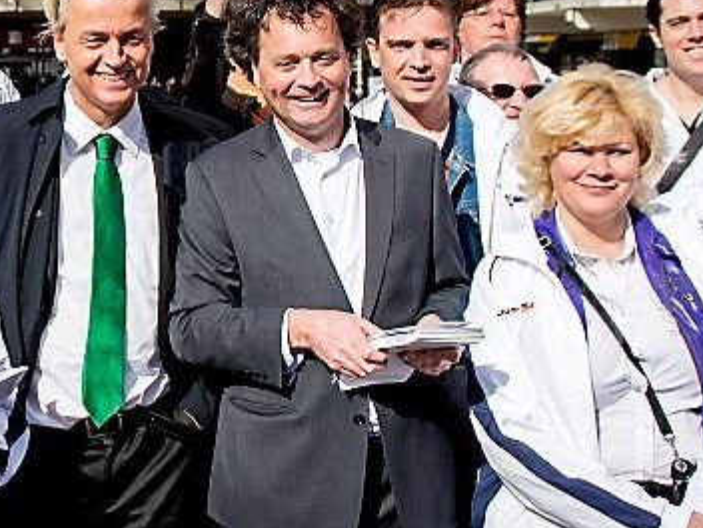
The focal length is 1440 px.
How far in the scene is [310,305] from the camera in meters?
3.98

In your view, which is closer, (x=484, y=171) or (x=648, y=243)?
(x=648, y=243)

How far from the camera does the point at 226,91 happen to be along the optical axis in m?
6.02

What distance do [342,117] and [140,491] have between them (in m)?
1.28

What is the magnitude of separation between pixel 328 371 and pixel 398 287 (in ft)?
1.01

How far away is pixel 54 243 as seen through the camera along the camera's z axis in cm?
431

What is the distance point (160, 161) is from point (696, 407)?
1.79 metres

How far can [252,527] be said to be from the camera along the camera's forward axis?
400 centimetres

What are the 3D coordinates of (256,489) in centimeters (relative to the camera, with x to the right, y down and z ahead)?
(-26, 62, 400)

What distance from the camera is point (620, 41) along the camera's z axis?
2008 inches

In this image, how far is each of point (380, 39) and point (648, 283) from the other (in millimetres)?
1605

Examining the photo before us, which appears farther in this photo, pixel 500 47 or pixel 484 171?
pixel 500 47

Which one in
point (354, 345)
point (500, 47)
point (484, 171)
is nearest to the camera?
point (354, 345)

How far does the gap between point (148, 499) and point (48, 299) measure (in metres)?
0.68

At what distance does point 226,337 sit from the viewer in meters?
3.90

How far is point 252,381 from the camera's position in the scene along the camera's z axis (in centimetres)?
400

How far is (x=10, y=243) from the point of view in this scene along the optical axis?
4.28 meters

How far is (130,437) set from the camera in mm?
4341

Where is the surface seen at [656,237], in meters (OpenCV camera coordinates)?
(0.81, -0.07, 3.91)

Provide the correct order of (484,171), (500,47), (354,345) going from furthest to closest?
(500,47), (484,171), (354,345)

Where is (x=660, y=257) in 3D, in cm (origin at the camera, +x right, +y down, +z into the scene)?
(82, -2, 387)

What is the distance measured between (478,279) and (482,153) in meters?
1.18
